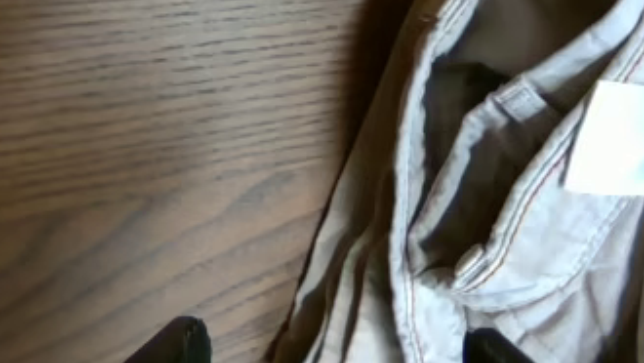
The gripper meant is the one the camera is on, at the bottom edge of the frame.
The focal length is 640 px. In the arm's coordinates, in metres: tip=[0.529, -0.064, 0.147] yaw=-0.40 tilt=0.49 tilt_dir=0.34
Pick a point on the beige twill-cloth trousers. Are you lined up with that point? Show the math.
Beige twill-cloth trousers: at (582, 258)
Spot straight below the gripper: (189, 165)
Error right in the image ≈ 0.126 m
Error up in the image ≈ -0.029 m
Image right, in the arm's axes = (cos(yaw), sin(yaw)) = (cos(-0.40), sin(-0.40)) = (0.921, -0.389)
Image up, in the arm's axes = (-sin(yaw), cos(yaw)) = (0.389, 0.921)
Move = error right × image right + error up × image up = 0.126 × (0.921, -0.389) + (-0.029) × (0.389, 0.921) = (0.105, -0.076) m
New position = tip + move = (0.529, -0.064) + (0.105, -0.076) = (0.634, -0.140) m
Distance to move = √(0.105² + (-0.076)²) = 0.130 m
Lined up (within 0.02 m)? 0.130 ≥ 0.02, so no
